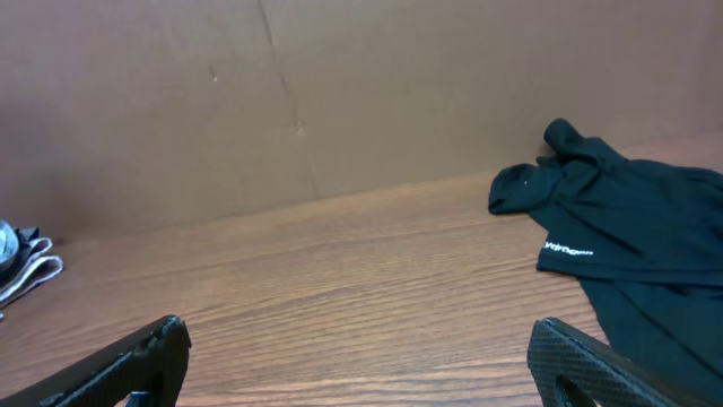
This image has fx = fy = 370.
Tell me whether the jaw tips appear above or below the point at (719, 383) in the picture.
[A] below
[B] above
B
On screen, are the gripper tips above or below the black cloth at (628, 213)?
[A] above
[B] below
B
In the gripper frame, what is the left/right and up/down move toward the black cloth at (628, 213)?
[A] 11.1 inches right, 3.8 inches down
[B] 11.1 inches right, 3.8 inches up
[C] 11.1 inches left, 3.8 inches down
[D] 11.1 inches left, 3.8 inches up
A
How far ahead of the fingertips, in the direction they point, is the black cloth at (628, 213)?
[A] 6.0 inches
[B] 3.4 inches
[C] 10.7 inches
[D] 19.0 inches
C
